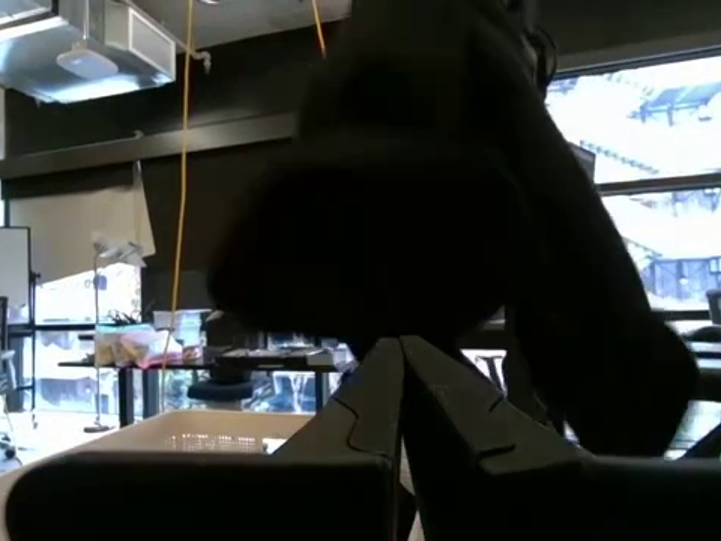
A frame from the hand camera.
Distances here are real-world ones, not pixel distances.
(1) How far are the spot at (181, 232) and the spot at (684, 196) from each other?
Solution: About 3.4 m, straight-line.
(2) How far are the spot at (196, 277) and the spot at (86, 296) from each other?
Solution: About 1.0 m, straight-line.
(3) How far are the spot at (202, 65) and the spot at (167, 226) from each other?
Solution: About 1.2 m, straight-line.
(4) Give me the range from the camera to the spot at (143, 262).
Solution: That's 3.6 m.
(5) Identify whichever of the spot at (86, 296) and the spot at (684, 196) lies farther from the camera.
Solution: The spot at (86, 296) is further away.
